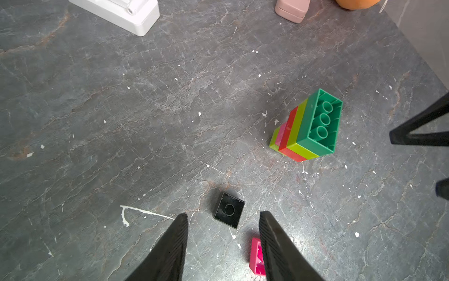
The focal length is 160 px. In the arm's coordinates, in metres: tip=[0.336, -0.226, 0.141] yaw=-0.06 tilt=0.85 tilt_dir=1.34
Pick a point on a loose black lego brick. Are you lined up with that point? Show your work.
Loose black lego brick: at (228, 210)
Spot straight below the gripper: (206, 210)
Gap right in the picture ~ 0.027 m
Gap up in the picture ~ 0.000 m
Picture right, in the arm's axes = (cos(yaw), sin(yaw)) = (cos(-0.06), sin(-0.06)) = (0.998, -0.060)
Picture up, in the arm's axes = (-sin(yaw), cos(yaw)) = (0.060, 0.998)
Move = gap right * picture right + gap up * picture up = 0.027 * (0.998, -0.060) + 0.000 * (0.060, 0.998) = (0.027, -0.002) m
Goal = tip + move = (0.336, -0.226) + (0.027, -0.002) = (0.363, -0.228) m
Distance to move = sqrt(0.027**2 + (-0.002)**2) = 0.027 m
Lined up (within 0.02 m)? 0.027 >= 0.02, so no
